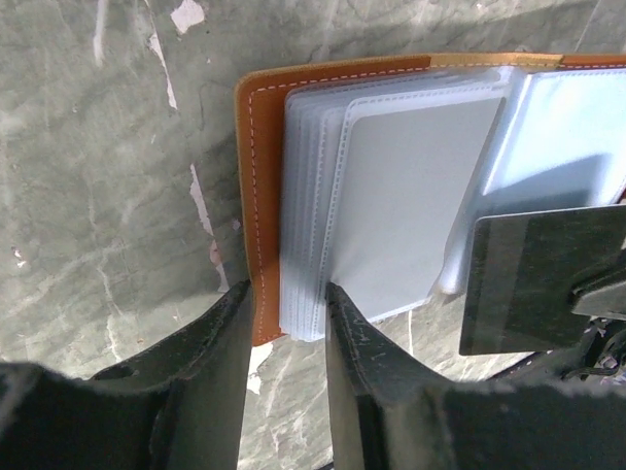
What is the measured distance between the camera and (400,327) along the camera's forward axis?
216 mm

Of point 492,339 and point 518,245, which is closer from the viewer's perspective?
point 518,245

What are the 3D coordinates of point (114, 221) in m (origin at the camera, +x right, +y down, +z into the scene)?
(-0.054, -0.004, 0.121)

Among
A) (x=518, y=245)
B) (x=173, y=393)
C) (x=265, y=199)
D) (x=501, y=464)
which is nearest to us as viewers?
(x=501, y=464)

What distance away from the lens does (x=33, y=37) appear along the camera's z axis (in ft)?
0.30

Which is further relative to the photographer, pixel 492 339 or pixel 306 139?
pixel 492 339

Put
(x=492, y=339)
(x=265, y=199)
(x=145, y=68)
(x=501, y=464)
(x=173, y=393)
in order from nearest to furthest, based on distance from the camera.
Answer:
(x=501, y=464) → (x=173, y=393) → (x=145, y=68) → (x=265, y=199) → (x=492, y=339)

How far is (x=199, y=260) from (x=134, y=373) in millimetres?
70

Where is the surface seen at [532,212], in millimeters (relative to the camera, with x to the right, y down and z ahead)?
(78, -8, 157)

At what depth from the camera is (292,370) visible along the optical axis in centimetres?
19.7

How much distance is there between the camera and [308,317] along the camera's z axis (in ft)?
0.50

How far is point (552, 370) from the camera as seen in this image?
351 mm

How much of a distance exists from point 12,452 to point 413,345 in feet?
0.72

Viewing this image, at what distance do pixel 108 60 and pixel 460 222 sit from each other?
0.403 ft

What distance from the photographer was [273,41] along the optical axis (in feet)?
0.37

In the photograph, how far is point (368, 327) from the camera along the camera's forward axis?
102mm

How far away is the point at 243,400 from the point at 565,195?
5.46 inches

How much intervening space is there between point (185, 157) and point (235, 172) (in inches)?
0.60

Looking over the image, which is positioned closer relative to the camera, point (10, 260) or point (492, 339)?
point (10, 260)

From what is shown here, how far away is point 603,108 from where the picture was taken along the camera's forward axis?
0.15 meters

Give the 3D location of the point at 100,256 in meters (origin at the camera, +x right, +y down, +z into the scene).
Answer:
(-0.060, 0.006, 0.124)

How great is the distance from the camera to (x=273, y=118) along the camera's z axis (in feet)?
0.38
